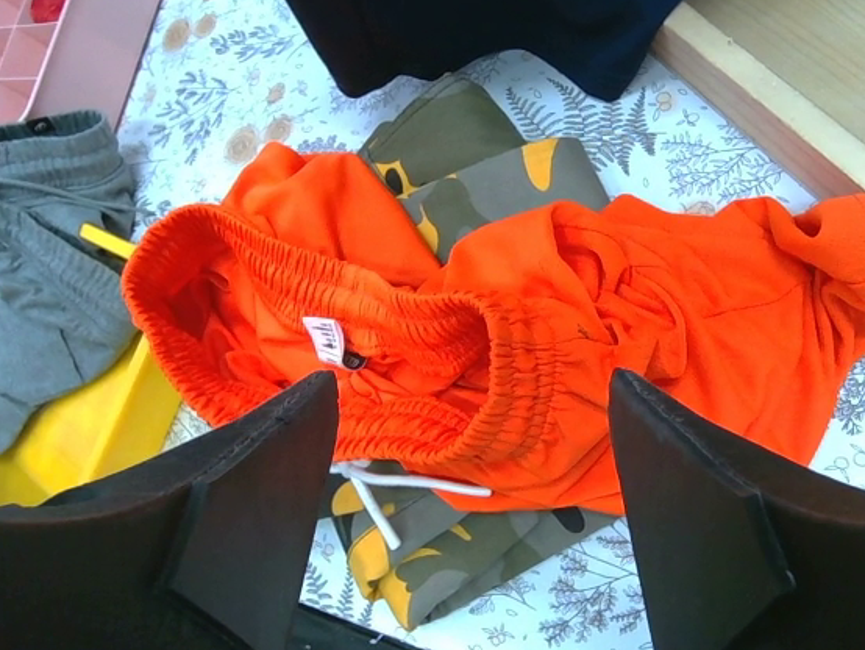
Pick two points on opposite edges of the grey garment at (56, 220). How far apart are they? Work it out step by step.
Physical span ≈ 24.8 cm
Opposite edges: (56, 116), (56, 397)
Span in pixels = 397 - 116 = 281 px
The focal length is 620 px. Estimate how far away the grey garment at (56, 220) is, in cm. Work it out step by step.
Distance = focal length × physical span / span in pixels = 620 × 24.8 / 281 = 54.7 cm
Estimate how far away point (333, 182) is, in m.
0.402
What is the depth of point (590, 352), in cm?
26.5
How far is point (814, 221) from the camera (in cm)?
28.0
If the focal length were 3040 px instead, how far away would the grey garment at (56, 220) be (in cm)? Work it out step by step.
Distance = focal length × physical span / span in pixels = 3040 × 24.8 / 281 = 268.3 cm
